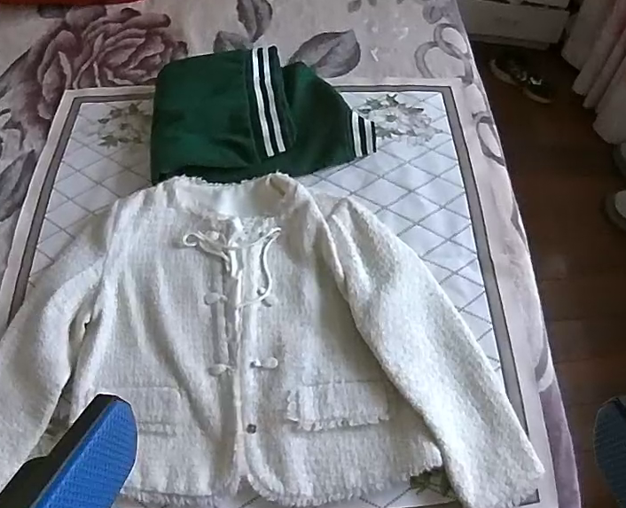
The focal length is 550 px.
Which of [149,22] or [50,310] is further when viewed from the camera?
[149,22]

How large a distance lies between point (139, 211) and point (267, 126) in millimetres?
262

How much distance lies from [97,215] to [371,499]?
619 mm

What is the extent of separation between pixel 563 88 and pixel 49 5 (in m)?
1.704

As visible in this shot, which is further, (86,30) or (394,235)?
(86,30)

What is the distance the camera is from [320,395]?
0.737 m

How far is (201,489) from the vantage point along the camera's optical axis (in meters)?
0.667

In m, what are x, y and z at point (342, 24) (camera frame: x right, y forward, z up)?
(0.060, 1.193, 0.526)

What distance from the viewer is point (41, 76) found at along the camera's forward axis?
1101mm

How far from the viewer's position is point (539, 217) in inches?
58.63

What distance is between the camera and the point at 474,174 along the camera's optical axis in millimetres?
960

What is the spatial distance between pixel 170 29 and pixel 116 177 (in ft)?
1.432

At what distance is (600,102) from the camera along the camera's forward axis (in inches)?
66.18

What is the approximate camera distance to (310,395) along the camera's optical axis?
2.419 feet

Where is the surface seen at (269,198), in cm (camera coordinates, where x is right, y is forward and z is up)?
(-7.2, 89.7, 9.0)

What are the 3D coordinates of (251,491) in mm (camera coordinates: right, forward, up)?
(-86, 675, -310)

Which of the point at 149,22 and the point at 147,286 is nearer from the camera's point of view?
the point at 147,286

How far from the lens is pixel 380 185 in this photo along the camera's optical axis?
93.8 cm

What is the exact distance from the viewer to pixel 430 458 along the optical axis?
66.8 centimetres

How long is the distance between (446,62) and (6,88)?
1.000 metres

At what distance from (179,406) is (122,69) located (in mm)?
747
